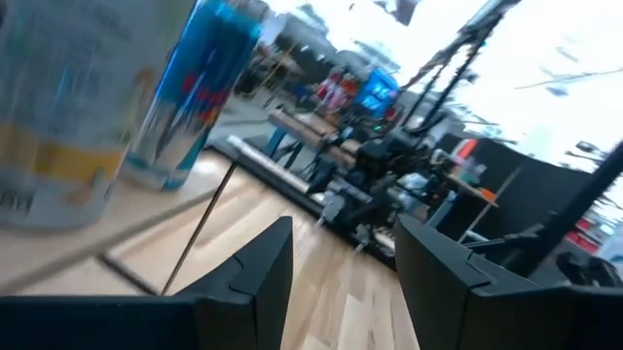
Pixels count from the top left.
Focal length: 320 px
Prompt: To line the hand up with the can seen at (88, 48), how far left or right, and how far up or down?
[1] 95 mm left; 61 mm down
[2] 95 mm right; 61 mm down
[3] 95 mm right; 61 mm up
[4] 95 mm left; 61 mm up
Response: [4]

Prompt: What's the approach distance from the fingertips to the can seen at (88, 48)?
[1] 30 mm
[2] 15 mm
[3] 59 mm
Response: [1]

